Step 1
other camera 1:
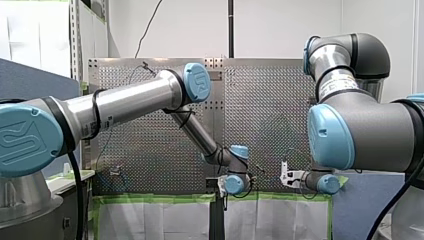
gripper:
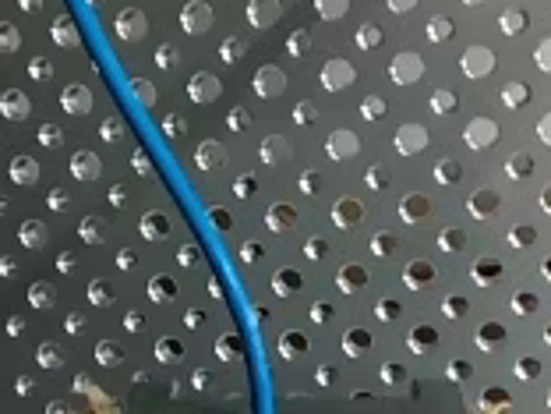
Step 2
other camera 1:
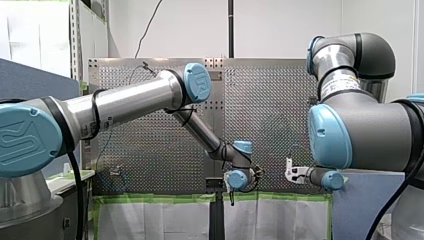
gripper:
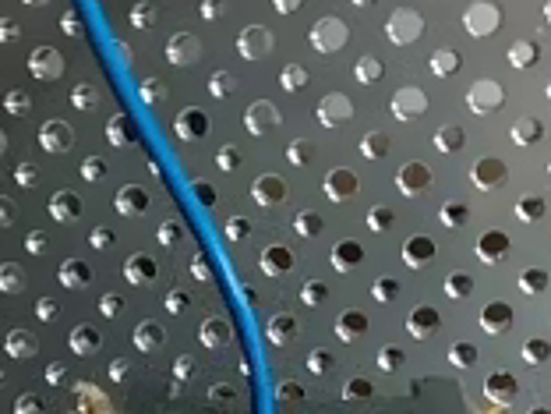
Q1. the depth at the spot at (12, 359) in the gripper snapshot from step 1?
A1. 34.5 cm.

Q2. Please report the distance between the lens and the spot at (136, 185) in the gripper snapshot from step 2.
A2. 30.5 cm.

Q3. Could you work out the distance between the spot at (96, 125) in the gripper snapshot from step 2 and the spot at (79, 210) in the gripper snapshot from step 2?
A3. 2.6 cm.

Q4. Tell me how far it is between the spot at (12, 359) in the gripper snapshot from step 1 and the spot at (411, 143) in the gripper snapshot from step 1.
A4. 14.6 cm.

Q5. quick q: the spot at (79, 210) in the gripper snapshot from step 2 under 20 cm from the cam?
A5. No.

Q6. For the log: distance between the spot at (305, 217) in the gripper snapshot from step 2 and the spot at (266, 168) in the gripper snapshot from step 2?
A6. 1.8 cm.

